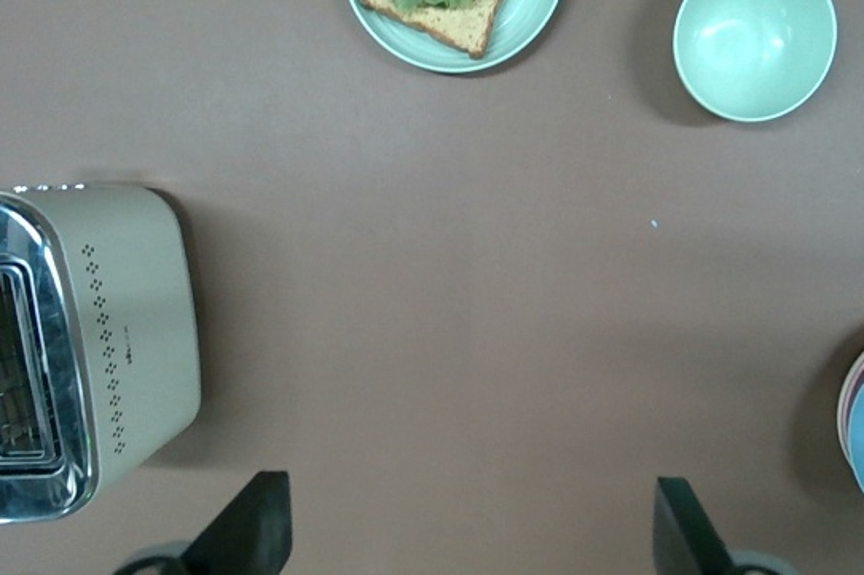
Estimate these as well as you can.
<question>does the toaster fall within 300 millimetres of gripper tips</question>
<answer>no</answer>
